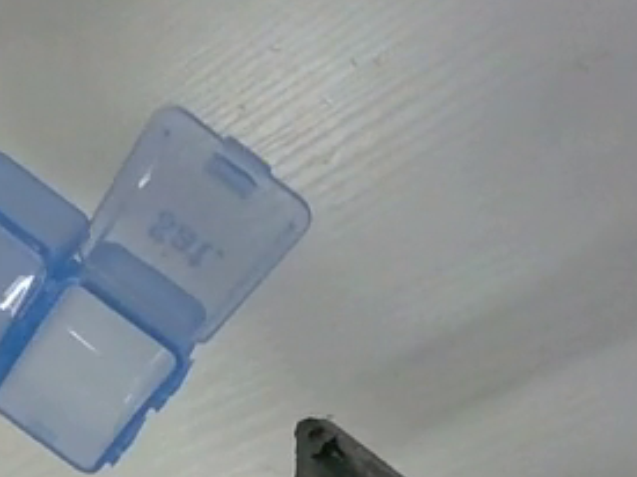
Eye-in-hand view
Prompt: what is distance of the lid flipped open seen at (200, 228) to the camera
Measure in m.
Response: About 0.158 m

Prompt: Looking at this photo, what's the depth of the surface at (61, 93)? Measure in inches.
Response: About 11.2 in

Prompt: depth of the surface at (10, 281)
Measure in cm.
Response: About 15.4 cm

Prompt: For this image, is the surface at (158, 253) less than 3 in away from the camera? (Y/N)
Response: N

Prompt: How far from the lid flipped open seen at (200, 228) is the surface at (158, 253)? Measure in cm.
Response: About 0.9 cm

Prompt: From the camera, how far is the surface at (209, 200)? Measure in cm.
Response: About 15.7 cm

